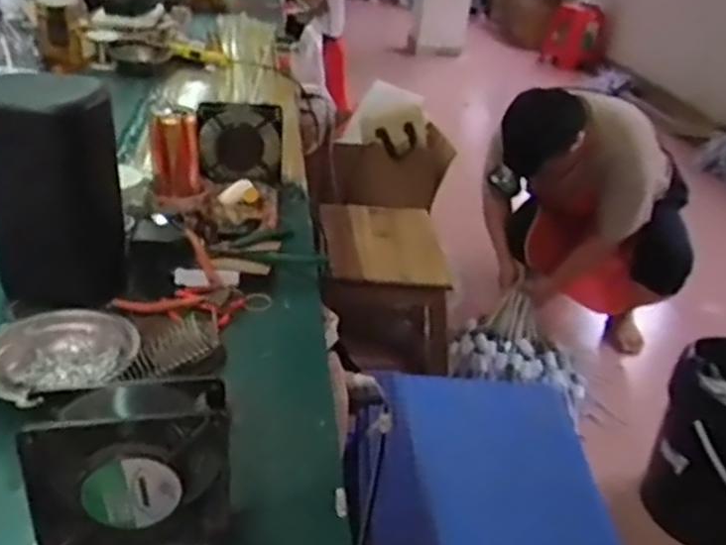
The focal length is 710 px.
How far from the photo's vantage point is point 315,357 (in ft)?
2.238

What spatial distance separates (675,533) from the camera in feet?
4.987

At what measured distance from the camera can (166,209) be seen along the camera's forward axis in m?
0.891

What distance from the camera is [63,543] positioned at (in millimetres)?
456

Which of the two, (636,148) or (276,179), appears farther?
(636,148)

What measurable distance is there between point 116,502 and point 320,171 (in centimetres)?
139.3

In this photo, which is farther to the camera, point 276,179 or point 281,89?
point 281,89

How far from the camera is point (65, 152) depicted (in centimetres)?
67.2

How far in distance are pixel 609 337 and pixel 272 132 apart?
157.5 cm

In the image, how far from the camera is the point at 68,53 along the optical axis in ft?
5.293

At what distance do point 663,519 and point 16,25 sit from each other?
5.983 feet

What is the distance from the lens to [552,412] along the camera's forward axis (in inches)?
46.77

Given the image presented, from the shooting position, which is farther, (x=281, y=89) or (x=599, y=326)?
(x=599, y=326)

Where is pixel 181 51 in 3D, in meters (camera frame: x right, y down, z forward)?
(-0.429, -0.524, 1.676)

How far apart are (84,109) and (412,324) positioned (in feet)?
4.448

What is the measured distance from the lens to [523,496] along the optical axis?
1.003m

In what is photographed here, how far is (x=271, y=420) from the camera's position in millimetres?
592

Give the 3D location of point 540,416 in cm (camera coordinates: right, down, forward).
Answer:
(29.5, 24.1, 117.2)

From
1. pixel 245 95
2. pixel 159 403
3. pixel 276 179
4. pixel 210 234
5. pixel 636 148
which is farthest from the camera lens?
pixel 636 148

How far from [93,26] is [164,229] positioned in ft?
3.667

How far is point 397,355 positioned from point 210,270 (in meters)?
1.369

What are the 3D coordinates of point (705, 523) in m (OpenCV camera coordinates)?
(0.725, 0.532, 1.479)

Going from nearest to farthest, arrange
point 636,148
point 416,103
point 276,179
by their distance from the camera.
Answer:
point 276,179 < point 636,148 < point 416,103
